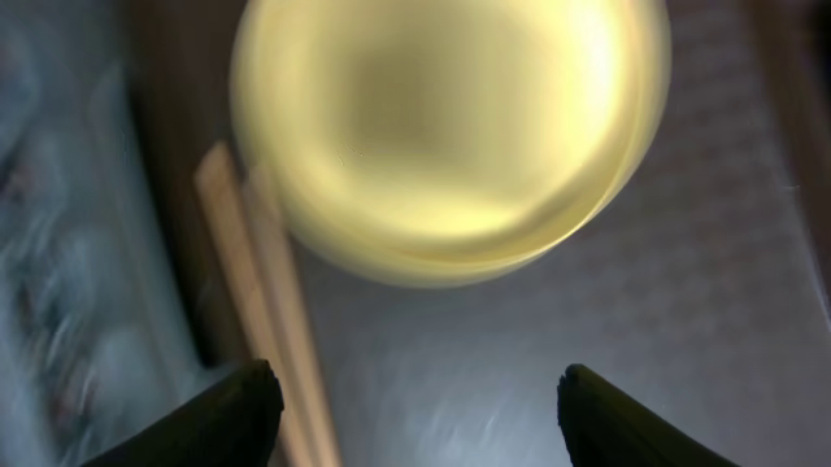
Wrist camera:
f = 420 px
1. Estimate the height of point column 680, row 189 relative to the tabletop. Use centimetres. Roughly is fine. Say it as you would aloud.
zero centimetres
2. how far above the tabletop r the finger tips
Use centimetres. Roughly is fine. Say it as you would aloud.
twelve centimetres
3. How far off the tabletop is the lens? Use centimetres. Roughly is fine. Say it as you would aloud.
twenty-one centimetres
